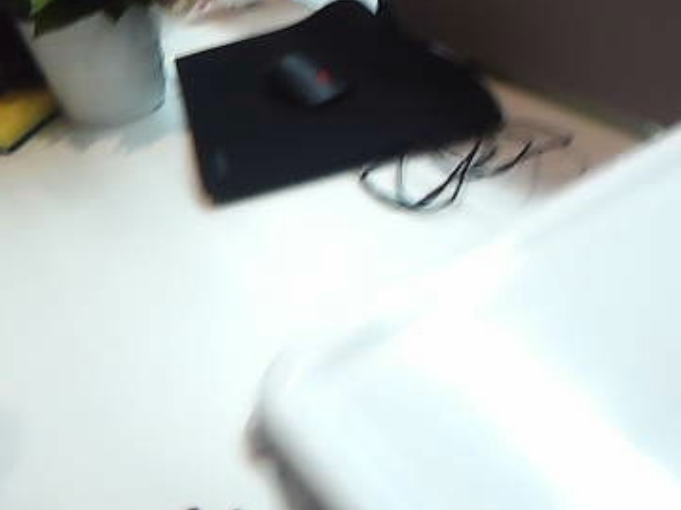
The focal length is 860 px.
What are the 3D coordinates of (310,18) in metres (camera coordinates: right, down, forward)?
(-0.037, -0.294, 1.054)

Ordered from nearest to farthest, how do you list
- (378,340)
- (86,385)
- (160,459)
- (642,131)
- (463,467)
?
(463,467), (378,340), (160,459), (86,385), (642,131)

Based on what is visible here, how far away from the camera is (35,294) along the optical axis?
2.317 ft

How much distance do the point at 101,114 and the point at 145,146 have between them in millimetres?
87

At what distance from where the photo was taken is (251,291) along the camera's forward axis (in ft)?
2.16

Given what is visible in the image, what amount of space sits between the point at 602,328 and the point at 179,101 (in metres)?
0.85

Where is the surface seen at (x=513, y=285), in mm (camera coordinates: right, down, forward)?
(42, 7, 215)

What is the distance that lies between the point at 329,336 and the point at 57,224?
2.118 ft

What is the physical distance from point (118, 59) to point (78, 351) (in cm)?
39.5

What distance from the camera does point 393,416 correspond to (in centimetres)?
18.6

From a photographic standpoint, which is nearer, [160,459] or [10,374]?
[160,459]

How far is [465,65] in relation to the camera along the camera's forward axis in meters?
0.89

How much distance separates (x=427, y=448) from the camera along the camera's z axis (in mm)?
178

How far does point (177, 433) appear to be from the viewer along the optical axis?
1.796 ft

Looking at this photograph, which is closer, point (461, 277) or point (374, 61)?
point (461, 277)

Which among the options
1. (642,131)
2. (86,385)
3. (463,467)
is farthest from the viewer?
(642,131)

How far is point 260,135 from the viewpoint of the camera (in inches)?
32.41

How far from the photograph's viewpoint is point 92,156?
908 millimetres

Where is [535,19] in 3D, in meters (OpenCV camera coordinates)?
(0.175, -0.211, 0.773)

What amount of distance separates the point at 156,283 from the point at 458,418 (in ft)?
1.75

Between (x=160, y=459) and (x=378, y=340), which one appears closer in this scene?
(x=378, y=340)

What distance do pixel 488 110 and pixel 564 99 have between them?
6.9 centimetres

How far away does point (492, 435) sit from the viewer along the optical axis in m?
0.18
